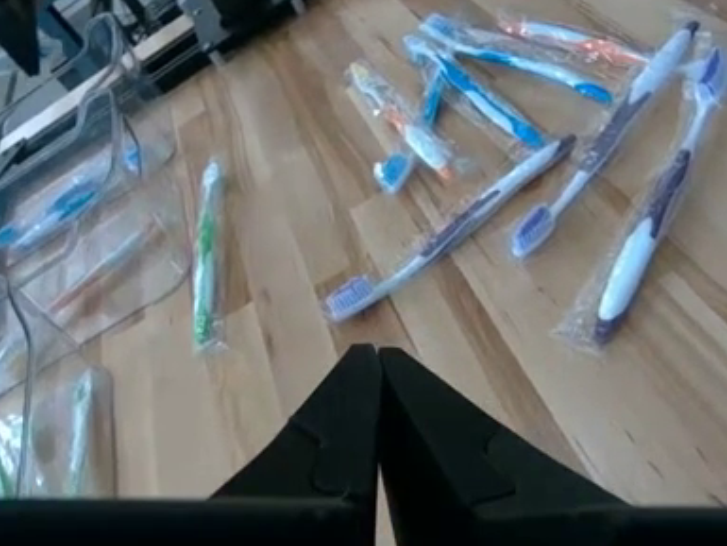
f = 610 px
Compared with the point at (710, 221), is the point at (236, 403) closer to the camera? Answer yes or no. No
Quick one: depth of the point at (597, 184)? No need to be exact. 36 centimeters
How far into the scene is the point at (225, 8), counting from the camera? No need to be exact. 66 centimeters
